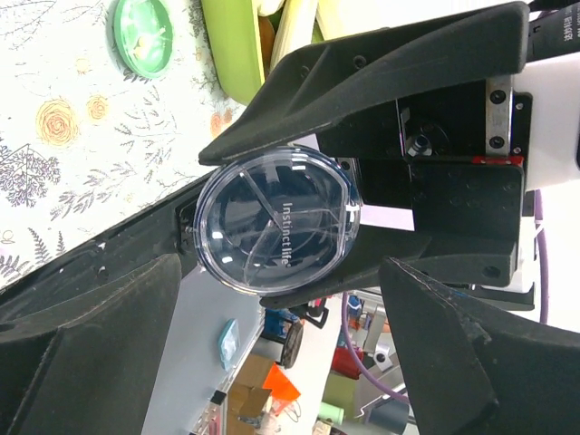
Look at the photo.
So which is further, the spot at (43,286) or the spot at (163,304)?

spot at (43,286)

Is it more than 8 inches from the camera to the spot at (220,99)? Reply YES or NO.

YES

Can you tell if the spot at (265,326) is closer to the camera than the spot at (461,101)? Reply YES or NO.

NO

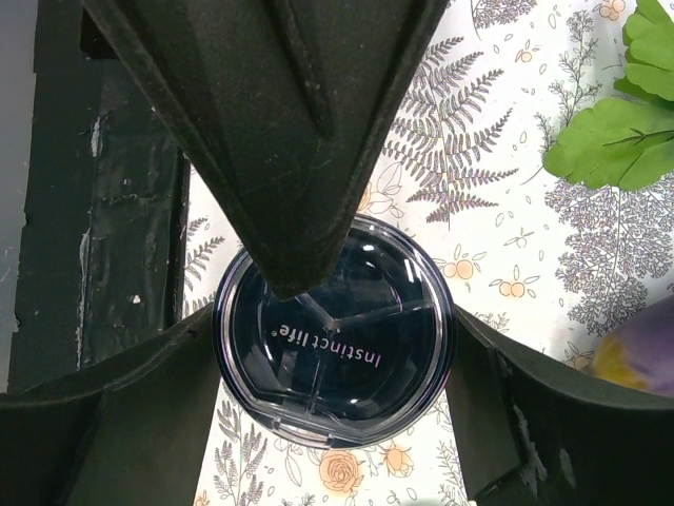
So which is further, the spot at (197,407) or the spot at (408,171)?

spot at (408,171)

Is it more than 20 inches from the camera to the spot at (597,279)? Reply YES or NO.

NO

Can you tell if the spot at (566,233) is closer to the camera than the spot at (570,430)? Reply YES or NO.

NO

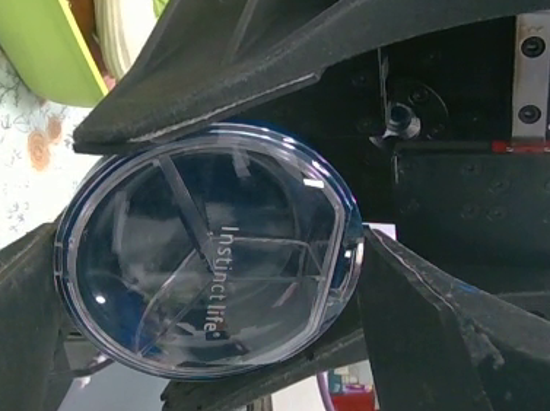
Is it more than 8.1 inches from the camera to the spot at (537,3)? Reply YES or NO.

NO

Can you tell if the spot at (404,60) is closer to the camera than the spot at (269,282)? Reply YES or NO.

NO

